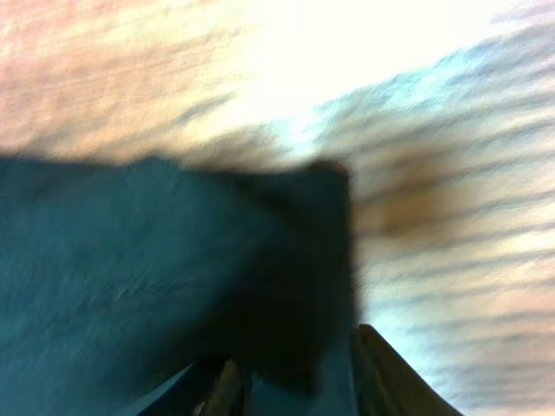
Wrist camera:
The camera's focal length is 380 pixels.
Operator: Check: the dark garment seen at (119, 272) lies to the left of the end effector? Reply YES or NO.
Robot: YES
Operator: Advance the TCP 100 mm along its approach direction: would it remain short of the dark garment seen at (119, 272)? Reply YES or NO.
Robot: NO
